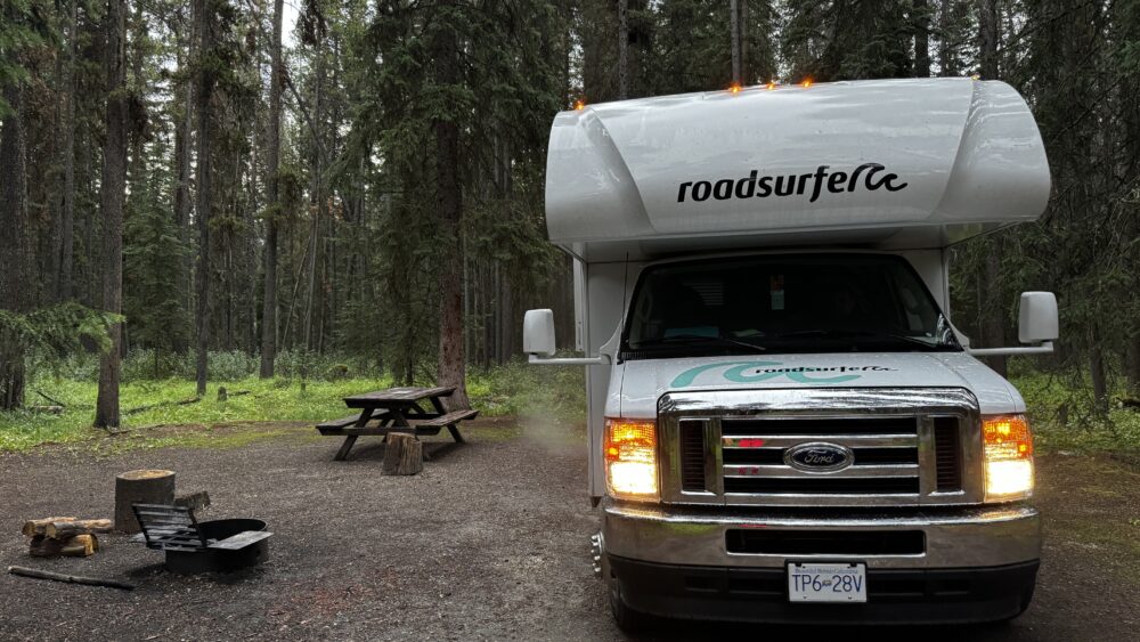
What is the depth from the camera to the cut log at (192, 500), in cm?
681.2
